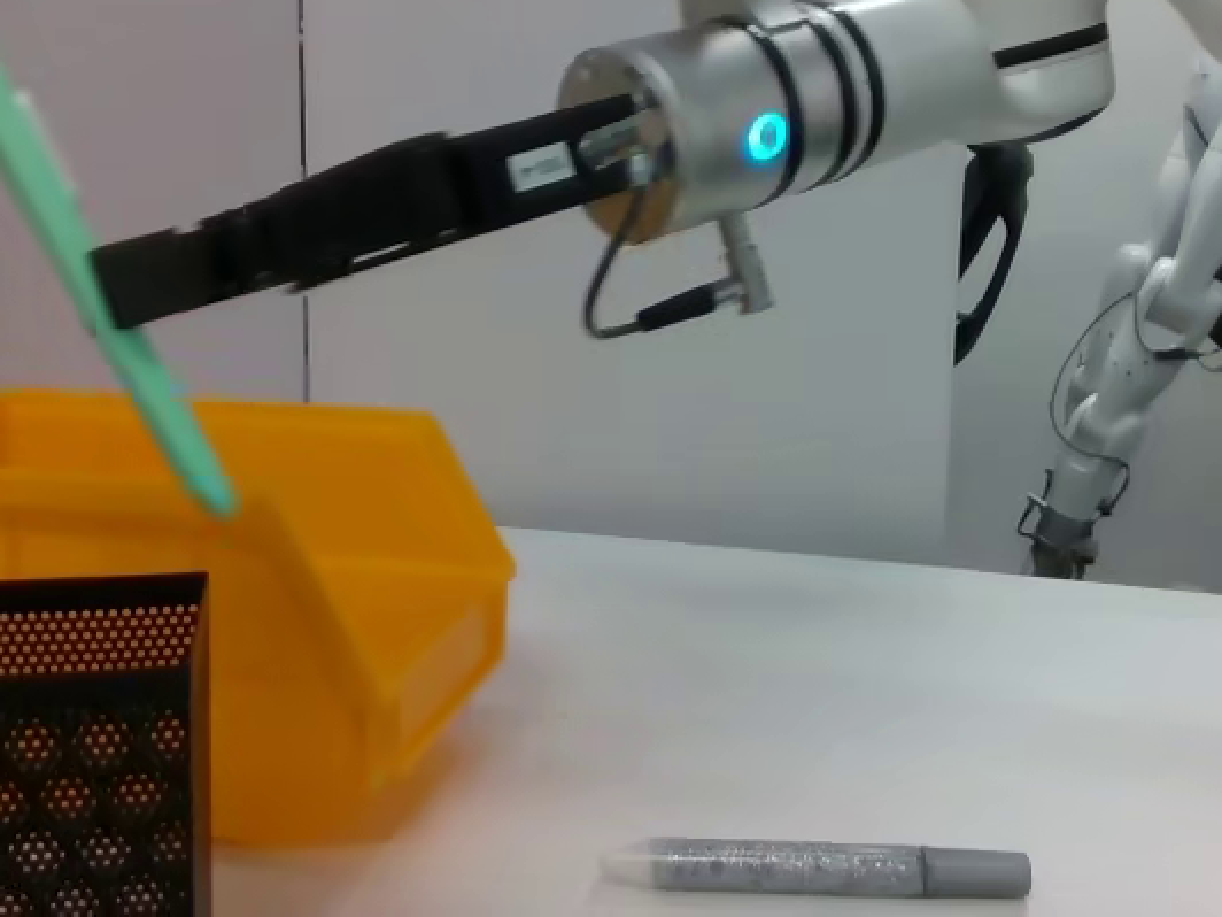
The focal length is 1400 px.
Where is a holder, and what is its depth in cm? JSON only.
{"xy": [65, 736], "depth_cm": 30.1}
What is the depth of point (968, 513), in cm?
255.2
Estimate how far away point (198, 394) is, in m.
0.883
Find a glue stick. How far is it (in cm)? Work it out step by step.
Pixel: (823, 872)
Opposite edges: (605, 861), (1029, 876)
Apparent size = √((1029 - 605)² + (876 - 861)²) = 424 px
Actual size ≈ 13.1 cm
Distance from the camera = focal length × actual size / apparent size = 1400 × 13.1 / 424 = 43.3 cm
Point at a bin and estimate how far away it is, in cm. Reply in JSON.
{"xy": [320, 594], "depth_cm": 41.8}
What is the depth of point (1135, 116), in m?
2.420
